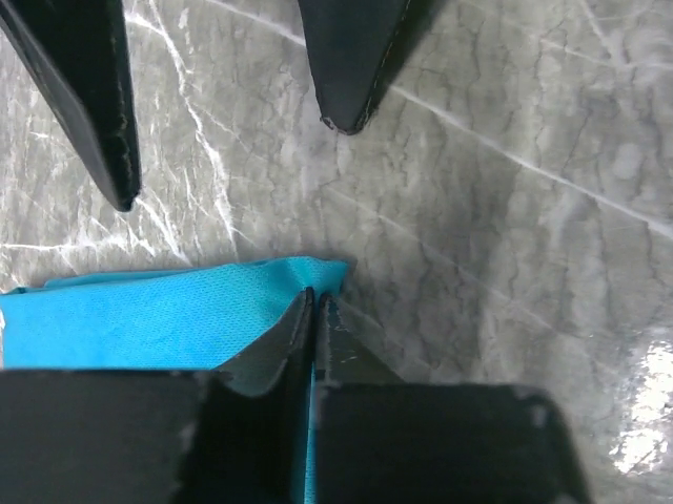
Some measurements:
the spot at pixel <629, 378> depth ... 4.7 inches
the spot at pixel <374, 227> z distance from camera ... 5.9 inches
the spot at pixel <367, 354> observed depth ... 3.6 inches
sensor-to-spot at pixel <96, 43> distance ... 2.8 inches
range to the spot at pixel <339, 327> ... 4.3 inches
